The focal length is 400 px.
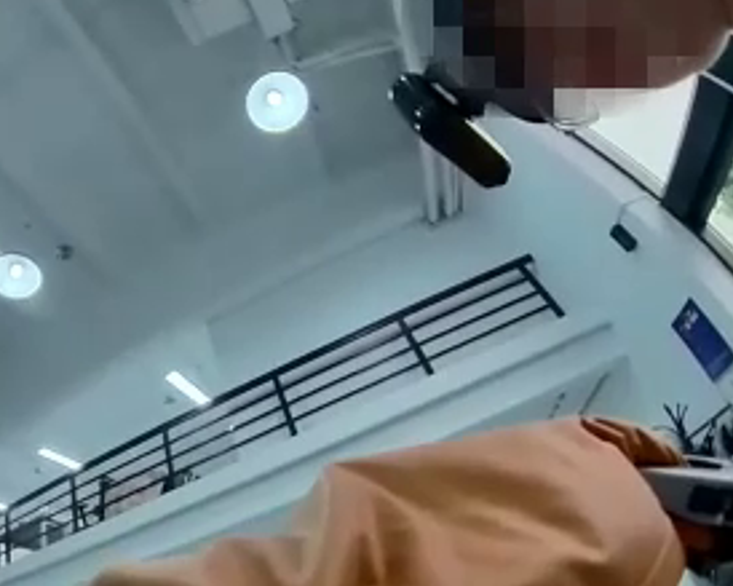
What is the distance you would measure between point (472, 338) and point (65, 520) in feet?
15.950

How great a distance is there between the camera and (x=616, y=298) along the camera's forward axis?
3040 mm

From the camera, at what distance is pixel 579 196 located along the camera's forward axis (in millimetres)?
3094

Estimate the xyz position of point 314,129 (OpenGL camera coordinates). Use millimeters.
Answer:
(-533, 1847, -4693)

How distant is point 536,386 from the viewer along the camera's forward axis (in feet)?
9.954

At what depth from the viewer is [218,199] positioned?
484.4 cm

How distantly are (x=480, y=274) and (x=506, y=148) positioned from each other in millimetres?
1195

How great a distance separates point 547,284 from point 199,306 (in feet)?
12.031

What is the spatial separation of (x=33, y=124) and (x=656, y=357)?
18.816ft

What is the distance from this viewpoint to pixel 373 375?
3.584 m

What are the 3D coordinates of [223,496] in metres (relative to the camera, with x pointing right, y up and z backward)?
(-1.118, -1.563, -2.752)

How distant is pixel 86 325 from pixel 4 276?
1.721 meters

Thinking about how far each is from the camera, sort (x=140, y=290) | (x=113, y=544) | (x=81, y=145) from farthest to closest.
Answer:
(x=140, y=290) → (x=81, y=145) → (x=113, y=544)

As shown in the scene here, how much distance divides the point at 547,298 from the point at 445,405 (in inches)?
60.09

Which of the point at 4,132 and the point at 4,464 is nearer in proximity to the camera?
the point at 4,132

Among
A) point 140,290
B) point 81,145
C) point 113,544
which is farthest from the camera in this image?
point 140,290

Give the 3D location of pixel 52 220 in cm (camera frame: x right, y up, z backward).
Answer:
(-344.7, 107.8, -395.5)

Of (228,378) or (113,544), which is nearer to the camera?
(113,544)

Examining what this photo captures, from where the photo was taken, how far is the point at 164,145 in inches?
165.69

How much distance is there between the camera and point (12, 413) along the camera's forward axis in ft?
13.121

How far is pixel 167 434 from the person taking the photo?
346.7cm

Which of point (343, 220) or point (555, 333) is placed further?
point (343, 220)

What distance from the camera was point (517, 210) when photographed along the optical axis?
399.4 cm
